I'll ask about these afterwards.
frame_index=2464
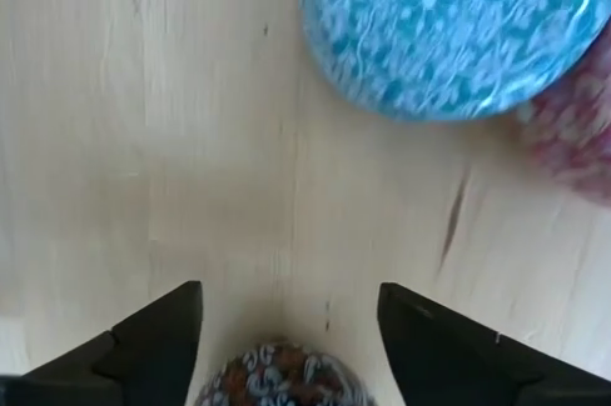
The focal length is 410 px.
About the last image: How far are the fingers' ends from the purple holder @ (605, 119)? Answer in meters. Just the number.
0.080

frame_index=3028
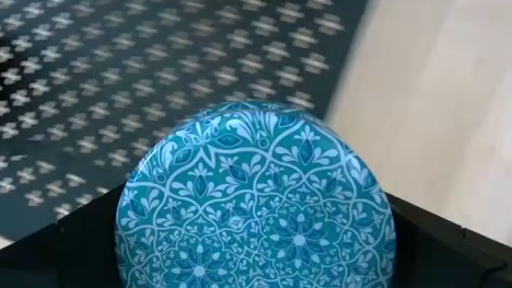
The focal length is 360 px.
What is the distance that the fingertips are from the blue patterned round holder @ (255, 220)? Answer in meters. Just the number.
0.037

